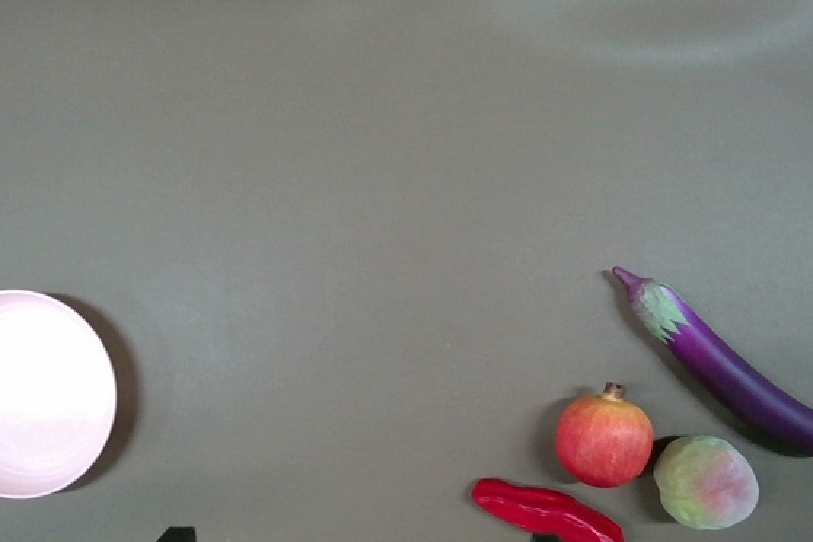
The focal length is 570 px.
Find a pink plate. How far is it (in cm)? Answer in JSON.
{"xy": [21, 370], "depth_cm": 54.9}
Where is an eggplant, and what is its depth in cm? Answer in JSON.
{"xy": [746, 392], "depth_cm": 46.5}
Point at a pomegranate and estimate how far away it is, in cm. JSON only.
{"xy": [603, 439], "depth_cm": 44.8}
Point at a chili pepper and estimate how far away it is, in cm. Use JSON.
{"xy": [542, 512], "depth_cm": 48.9}
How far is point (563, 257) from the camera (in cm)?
51.2
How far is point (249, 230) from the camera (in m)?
0.534
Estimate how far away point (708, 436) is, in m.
0.476
